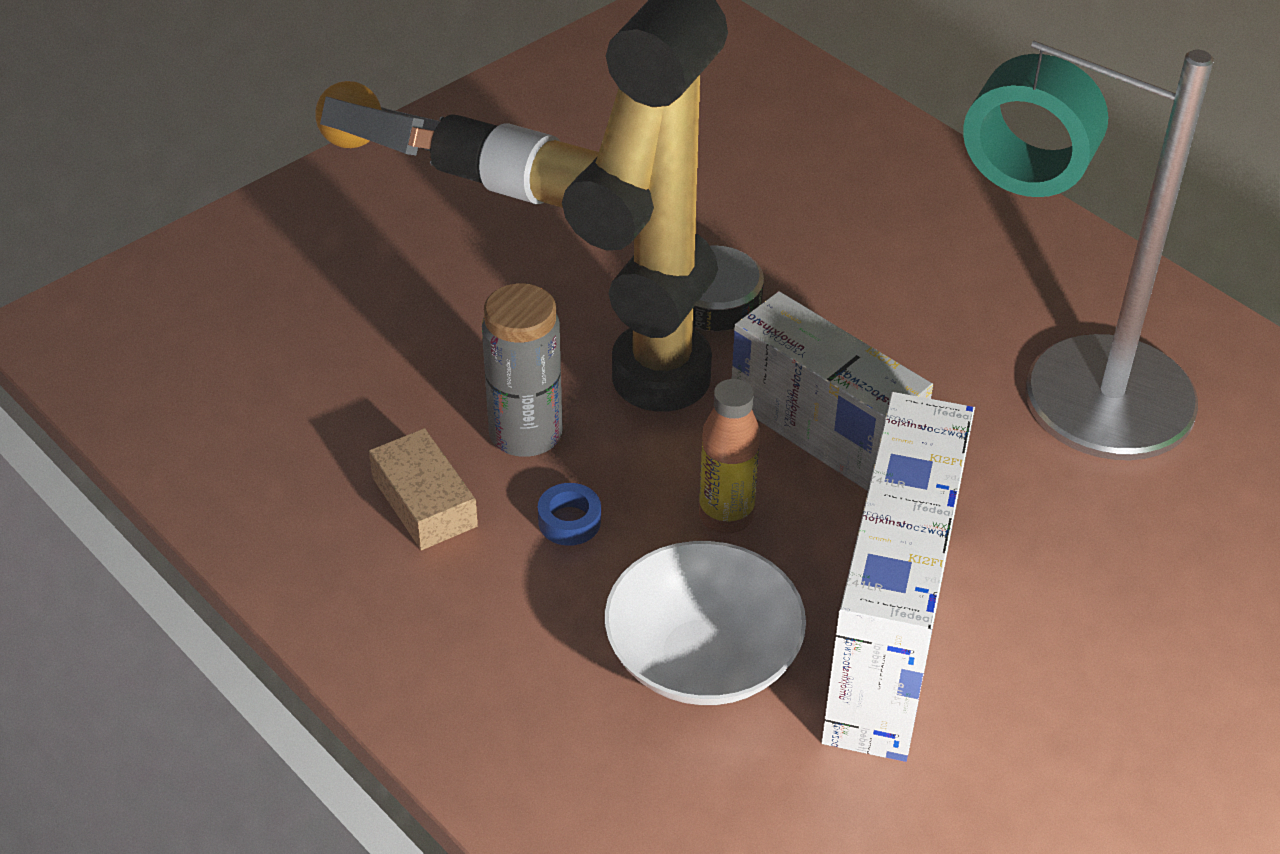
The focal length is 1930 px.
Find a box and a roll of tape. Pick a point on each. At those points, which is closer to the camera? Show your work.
Box: pixel (896, 577), depth ≈ 132.2 cm
Roll of tape: pixel (569, 528), depth ≈ 153.2 cm
Depths: 132.2 < 153.2
Closer: box
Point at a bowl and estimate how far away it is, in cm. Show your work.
Pixel: (705, 622)
Edge pixels: (605, 623), (805, 623)
Apparent size = 805 − 605 = 200 px
True size ≈ 15.0 cm
Depth = focal length × true size ÷ apparent size = 1930 × 15.0 ÷ 200 = 144.8 cm
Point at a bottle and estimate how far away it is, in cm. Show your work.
Pixel: (729, 459)
Edge pixels: (702, 454), (757, 457)
Apparent size = √((757 − 702)² + (457 − 454)²) = 55 px
True size ≈ 4.3 cm
Depth = focal length × true size ÷ apparent size = 1930 × 4.3 ÷ 55 = 150.9 cm
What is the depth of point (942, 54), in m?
3.380
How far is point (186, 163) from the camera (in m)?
3.147
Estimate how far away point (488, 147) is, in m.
1.549
